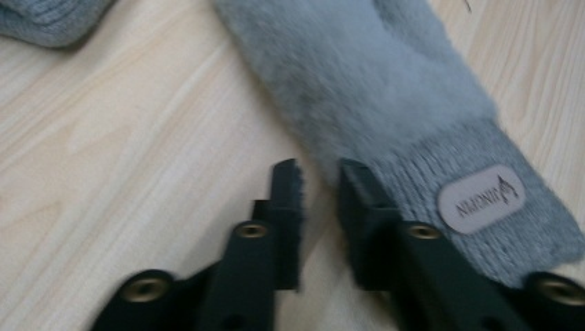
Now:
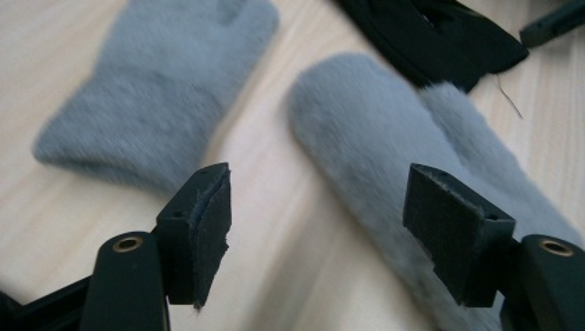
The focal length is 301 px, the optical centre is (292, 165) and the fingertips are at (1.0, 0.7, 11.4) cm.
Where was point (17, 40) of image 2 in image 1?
out of view
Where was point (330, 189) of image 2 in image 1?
[244, 59]
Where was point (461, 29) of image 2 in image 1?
out of view
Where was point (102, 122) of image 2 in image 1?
out of view
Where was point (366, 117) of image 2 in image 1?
out of view
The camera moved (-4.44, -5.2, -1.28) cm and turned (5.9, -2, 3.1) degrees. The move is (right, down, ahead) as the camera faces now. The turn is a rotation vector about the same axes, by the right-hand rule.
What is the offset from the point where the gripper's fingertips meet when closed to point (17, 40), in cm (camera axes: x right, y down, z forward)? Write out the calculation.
Match in image 1: out of view, so can't triangulate
Depth by eye ≈ 22.6 cm
Right of the camera ≈ -20.9 cm
Down from the camera ≈ -9.5 cm
Offset = (right, down, depth) - fingertips = (-20.9, -9.5, 22.6) - (1.0, 0.7, 11.4) = (-21.9, -10.2, 11.2) cm
Between the fingers? no
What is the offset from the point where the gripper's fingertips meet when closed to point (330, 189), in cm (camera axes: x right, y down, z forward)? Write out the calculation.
Match in image 1: (244, 59)
Lens distortion: small
Without the rotation = (244, 59) rotated by (-5.9, 2, -3.1) degrees = (251, 96)
Disparity in y = 96 - 189 = -93 px
Pixels from centre = 96 - 165 = -69 px
Depth = (focal length × move down - pixels from centre × move ahead) / disparity = (301 × (-5.2) - (-69) × (-1.28)) / (-93) = (-1565.2 - 88.32) / (-93) = -1653.52 / (-93) = 17.8 cm
Right of the camera = (x - centre x) × depth / focal length = (330 - 292) × 17.8 / 301 = 2.2 cm
Down from the camera = (y - centre y) × depth / focal length = (189 - 165) × 17.8 / 301 = 1.4 cm
Offset = (right, down, depth) - fingertips = (2.2, 1.4, 17.8) - (1.0, 0.7, 11.4) = (1.2, 0.7, 6.4) cm
Between the fingers? no
